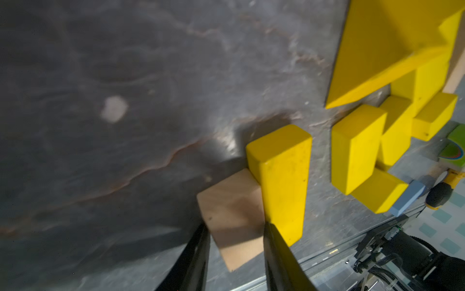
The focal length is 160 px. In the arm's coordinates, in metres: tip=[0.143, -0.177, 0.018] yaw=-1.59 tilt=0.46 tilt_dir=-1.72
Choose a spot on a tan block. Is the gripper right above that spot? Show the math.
Tan block: at (231, 216)
Going straight down, the gripper lands at: (234, 233)
Offset right in the picture ≈ -0.004 m
Offset up in the picture ≈ 0.023 m
Picture right, in the arm's axes = (cos(yaw), sin(yaw)) = (cos(-1.59), sin(-1.59)) = (-0.019, -1.000)
Picture up, in the arm's axes = (-sin(yaw), cos(yaw)) = (1.000, -0.019)
Move = offset right × picture right + offset up × picture up = -0.004 × (-0.019, -1.000) + 0.023 × (1.000, -0.019) = (0.023, 0.004) m
Target = tip + move = (0.143, -0.177) + (0.023, 0.004) = (0.166, -0.173) m
Length of the move = √(0.023² + 0.004²) = 0.023 m
Lined up (within 0.02 m)? 0.023 ≥ 0.02, so no
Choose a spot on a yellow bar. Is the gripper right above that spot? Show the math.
Yellow bar: at (281, 181)
Going straight down, the gripper lands at: (234, 233)
Offset right in the picture ≈ 0.021 m
Offset up in the picture ≈ 0.036 m
Picture right, in the arm's axes = (cos(yaw), sin(yaw)) = (cos(-1.59), sin(-1.59)) = (-0.019, -1.000)
Picture up, in the arm's axes = (-sin(yaw), cos(yaw)) = (1.000, -0.019)
Move = offset right × picture right + offset up × picture up = 0.021 × (-0.019, -1.000) + 0.036 × (1.000, -0.019) = (0.036, -0.022) m
Target = tip + move = (0.143, -0.177) + (0.036, -0.022) = (0.179, -0.199) m
Length of the move = √(0.036² + (-0.022)²) = 0.042 m
Lined up (within 0.02 m)? 0.042 ≥ 0.02, so no
